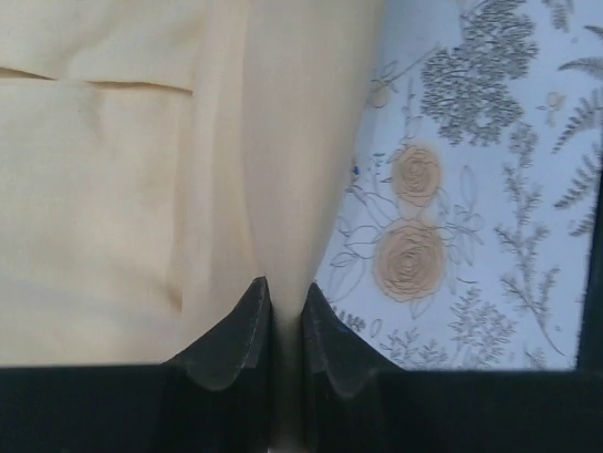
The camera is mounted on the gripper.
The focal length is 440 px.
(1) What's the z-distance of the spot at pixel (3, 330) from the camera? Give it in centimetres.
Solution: 16 cm.
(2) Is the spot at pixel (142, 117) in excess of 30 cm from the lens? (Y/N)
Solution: N.
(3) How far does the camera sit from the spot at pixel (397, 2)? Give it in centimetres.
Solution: 20 cm.
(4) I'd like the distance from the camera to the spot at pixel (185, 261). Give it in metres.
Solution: 0.16 m.
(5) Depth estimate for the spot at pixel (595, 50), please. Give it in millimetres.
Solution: 237 mm.
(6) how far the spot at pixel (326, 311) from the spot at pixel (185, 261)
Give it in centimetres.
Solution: 7 cm.
